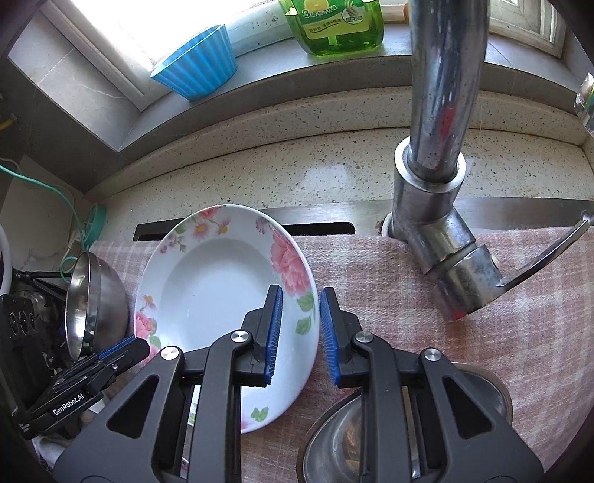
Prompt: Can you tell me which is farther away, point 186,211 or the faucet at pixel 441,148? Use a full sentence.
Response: Ranking point 186,211 and the faucet at pixel 441,148 by depth, the farther comes out as point 186,211.

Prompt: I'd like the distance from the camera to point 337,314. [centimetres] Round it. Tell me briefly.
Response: Looking through the camera, point 337,314 is about 10 cm away.

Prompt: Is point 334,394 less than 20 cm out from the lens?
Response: Yes.

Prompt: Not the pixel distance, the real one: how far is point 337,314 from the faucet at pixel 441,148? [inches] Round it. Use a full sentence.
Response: The segment joining point 337,314 and the faucet at pixel 441,148 has a length of 3 in.

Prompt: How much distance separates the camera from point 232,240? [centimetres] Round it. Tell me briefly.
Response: The range from the camera to point 232,240 is 19 cm.

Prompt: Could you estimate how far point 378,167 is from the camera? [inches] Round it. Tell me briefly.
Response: The z-distance from the camera to point 378,167 is 8 in.

